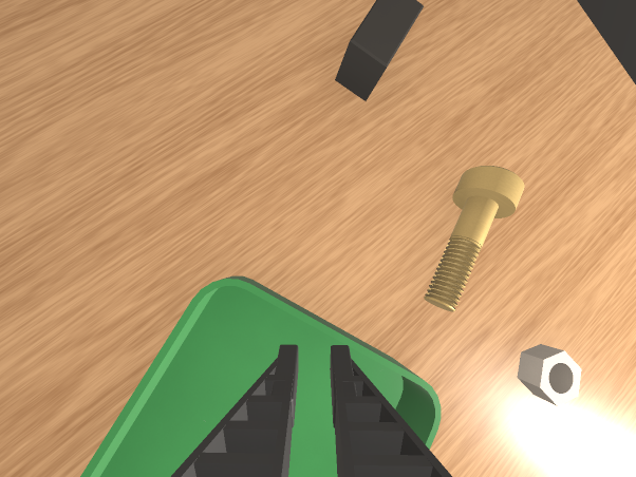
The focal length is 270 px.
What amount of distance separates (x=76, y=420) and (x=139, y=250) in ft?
0.315

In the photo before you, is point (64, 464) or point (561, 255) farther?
point (561, 255)

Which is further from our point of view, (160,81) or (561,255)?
(561,255)

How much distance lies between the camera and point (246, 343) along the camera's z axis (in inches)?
6.37

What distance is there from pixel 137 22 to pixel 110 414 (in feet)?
0.770

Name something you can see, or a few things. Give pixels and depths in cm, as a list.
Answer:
- bolt (472, 228): 17.2 cm
- nut (560, 374): 19.6 cm
- block (377, 41): 16.2 cm

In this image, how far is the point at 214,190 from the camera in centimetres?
17.0

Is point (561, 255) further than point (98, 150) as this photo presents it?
Yes

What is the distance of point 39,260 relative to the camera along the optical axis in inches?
5.83

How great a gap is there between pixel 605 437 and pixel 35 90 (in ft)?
1.493

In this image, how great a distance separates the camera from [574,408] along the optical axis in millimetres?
205

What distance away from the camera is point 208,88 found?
0.176m

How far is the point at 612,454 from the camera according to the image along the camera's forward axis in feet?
0.681

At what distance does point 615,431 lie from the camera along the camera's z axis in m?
0.210

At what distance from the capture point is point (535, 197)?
218 millimetres

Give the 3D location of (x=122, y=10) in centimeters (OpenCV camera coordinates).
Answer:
(-12.3, -14.3, 17.0)

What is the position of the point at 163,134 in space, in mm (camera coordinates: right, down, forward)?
(-96, -64, 168)

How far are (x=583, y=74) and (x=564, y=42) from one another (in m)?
0.032
